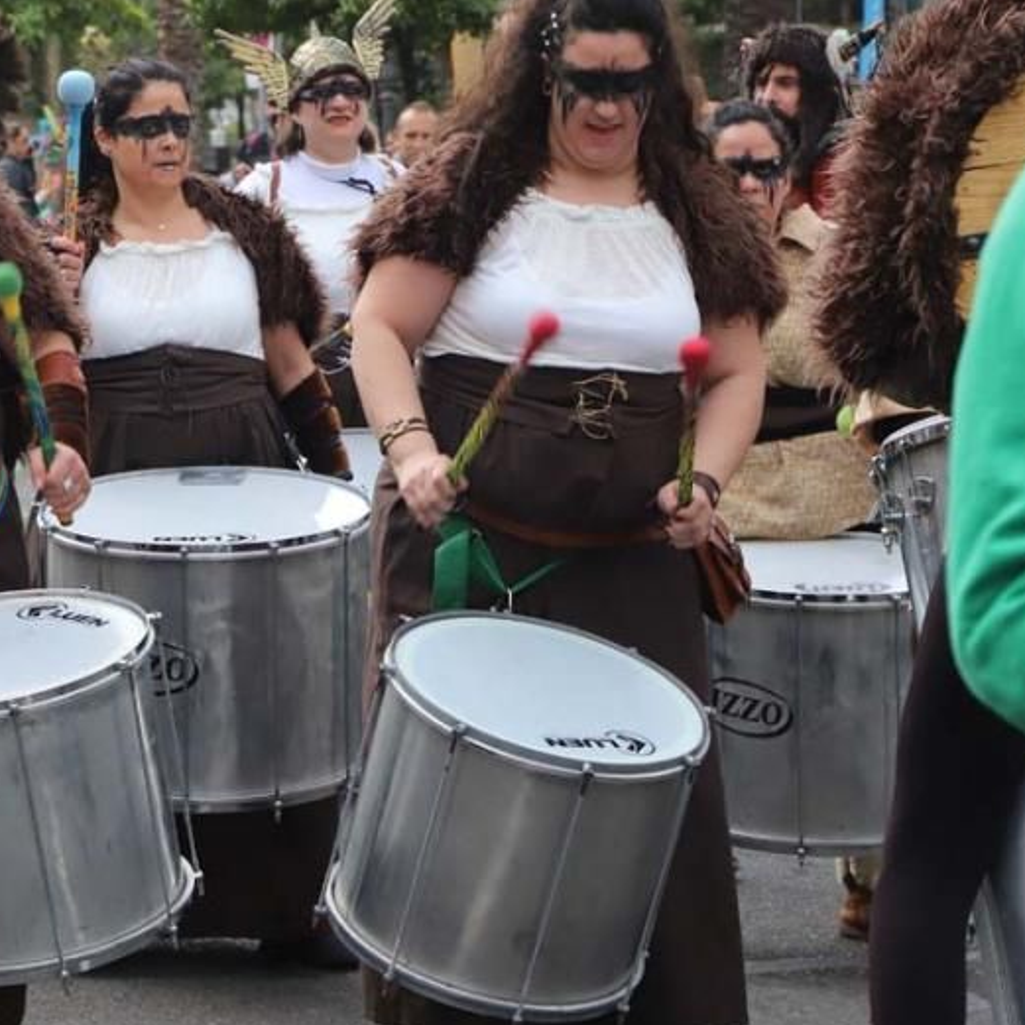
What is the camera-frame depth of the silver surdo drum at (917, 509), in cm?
507.8
